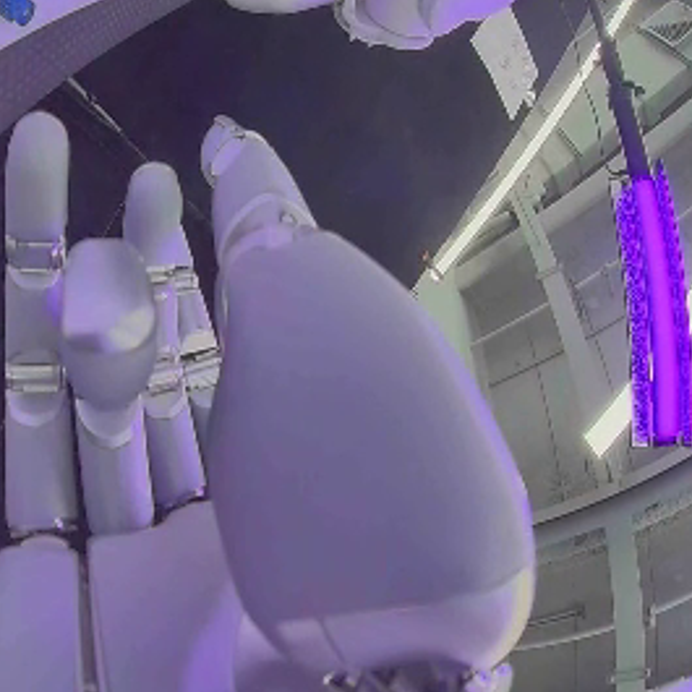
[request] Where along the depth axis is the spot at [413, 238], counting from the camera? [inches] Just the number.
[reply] 51.9
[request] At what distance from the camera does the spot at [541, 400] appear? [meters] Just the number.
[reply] 2.654
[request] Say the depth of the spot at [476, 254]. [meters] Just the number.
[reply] 3.315
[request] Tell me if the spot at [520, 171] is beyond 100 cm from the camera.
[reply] Yes
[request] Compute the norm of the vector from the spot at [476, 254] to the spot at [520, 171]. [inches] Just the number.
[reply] 41.8
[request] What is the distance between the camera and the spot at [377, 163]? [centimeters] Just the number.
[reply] 113.7
